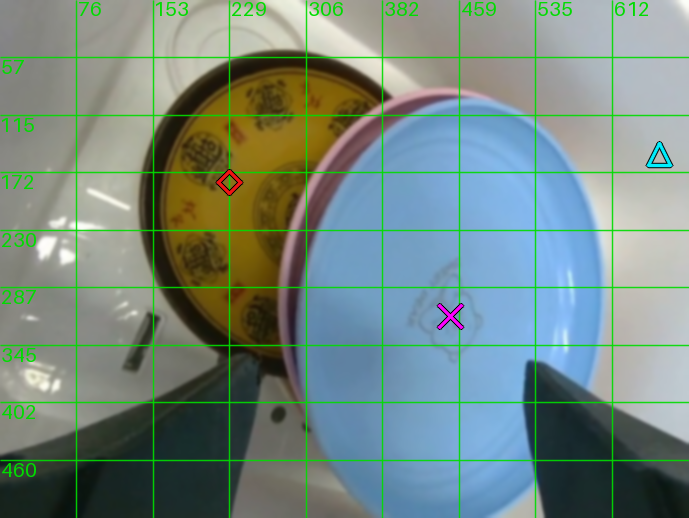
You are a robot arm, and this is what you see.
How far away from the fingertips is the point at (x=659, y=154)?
23.7 cm
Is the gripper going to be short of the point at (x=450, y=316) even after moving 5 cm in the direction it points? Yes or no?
Yes
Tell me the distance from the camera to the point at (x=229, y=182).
24.4 cm
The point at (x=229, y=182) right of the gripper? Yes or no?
No
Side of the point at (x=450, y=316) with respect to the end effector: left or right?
Right
